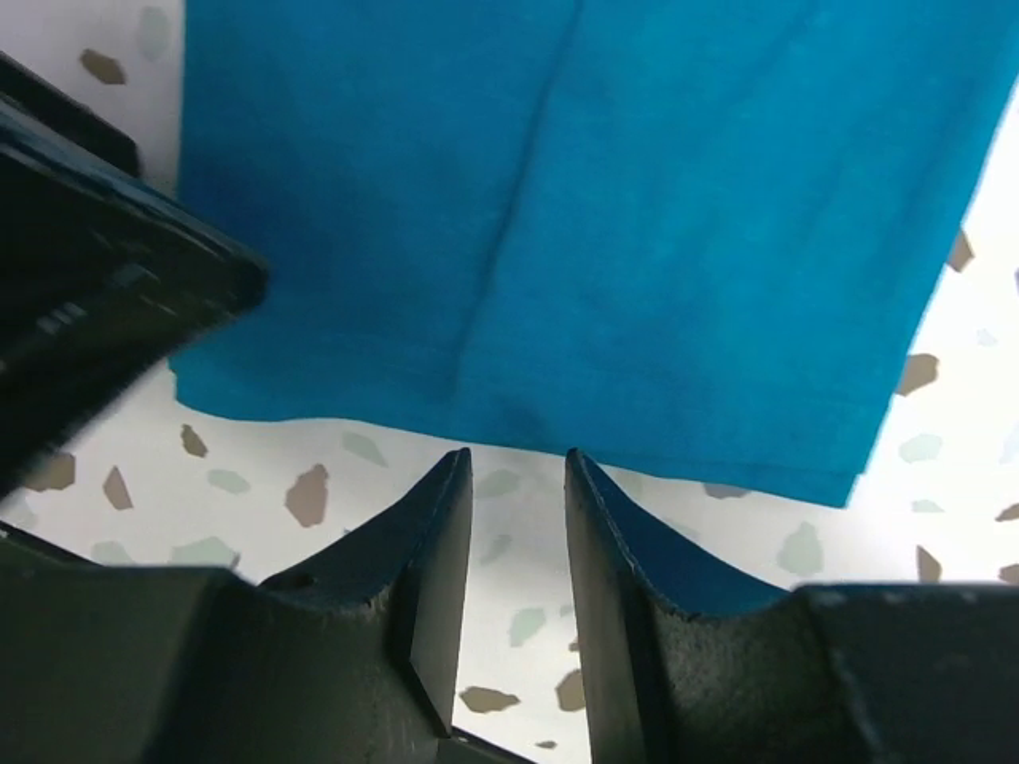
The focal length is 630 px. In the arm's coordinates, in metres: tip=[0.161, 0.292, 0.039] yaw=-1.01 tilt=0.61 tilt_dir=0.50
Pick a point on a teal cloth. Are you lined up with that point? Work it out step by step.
Teal cloth: pixel (642, 234)
Going straight down, the gripper lands at: (513, 428)
Offset right in the picture ≈ 0.034 m
Offset up in the picture ≈ 0.053 m
Picture right, in the arm's axes = (cos(yaw), sin(yaw)) = (cos(-1.01), sin(-1.01)) = (0.532, -0.847)
Picture up, in the arm's axes = (-sin(yaw), cos(yaw)) = (0.847, 0.532)
Move = offset right × picture right + offset up × picture up = 0.034 × (0.532, -0.847) + 0.053 × (0.847, 0.532) = (0.063, -0.001) m
Target = tip + move = (0.161, 0.292) + (0.063, -0.001) = (0.224, 0.291) m
Distance to move = √(0.063² + (-0.001)²) = 0.063 m
Lined up (within 0.02 m)? 0.063 ≥ 0.02, so no
